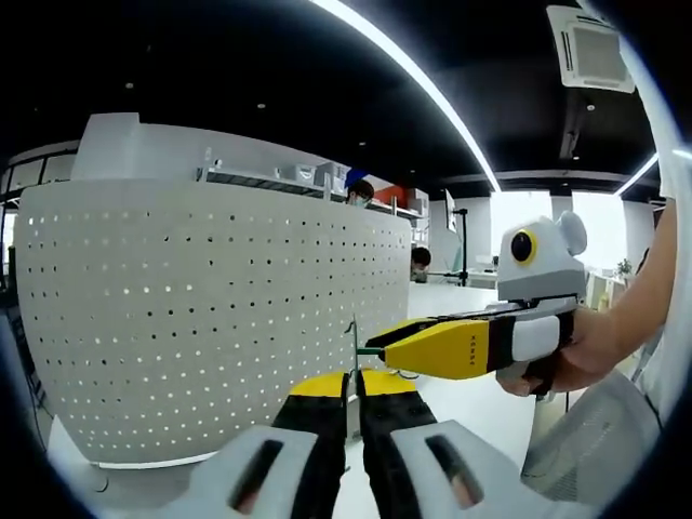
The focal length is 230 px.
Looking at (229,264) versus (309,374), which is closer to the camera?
(229,264)

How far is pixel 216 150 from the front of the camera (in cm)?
217.0

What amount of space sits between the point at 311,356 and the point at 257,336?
0.331 feet

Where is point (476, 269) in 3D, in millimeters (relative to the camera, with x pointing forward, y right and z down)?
(3515, 2194, 91)

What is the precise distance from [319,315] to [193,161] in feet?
8.858

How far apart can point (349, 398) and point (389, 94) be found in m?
2.807

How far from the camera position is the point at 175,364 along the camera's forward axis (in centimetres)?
18.7

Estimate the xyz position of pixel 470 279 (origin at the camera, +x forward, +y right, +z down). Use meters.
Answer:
(3.178, 1.882, 0.232)

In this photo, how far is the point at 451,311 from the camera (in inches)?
41.67

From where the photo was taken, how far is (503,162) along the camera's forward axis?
11.244ft

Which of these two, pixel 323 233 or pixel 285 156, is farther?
pixel 285 156

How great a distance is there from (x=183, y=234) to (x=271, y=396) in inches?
9.78

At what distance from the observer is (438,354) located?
0.094 meters

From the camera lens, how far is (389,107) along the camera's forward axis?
2.321 m

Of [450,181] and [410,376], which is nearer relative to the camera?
[410,376]

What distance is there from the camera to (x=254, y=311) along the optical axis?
0.866 ft

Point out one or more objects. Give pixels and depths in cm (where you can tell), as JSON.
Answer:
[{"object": "white perforated panel", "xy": [204, 314], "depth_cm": 21.8}, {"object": "thin green plate", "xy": [356, 351]}]

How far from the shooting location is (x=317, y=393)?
0.083 m
